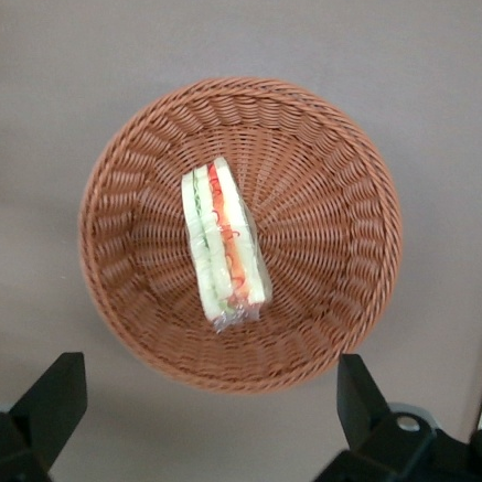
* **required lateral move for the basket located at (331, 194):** right
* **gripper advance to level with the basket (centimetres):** 27
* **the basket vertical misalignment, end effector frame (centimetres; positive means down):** -4
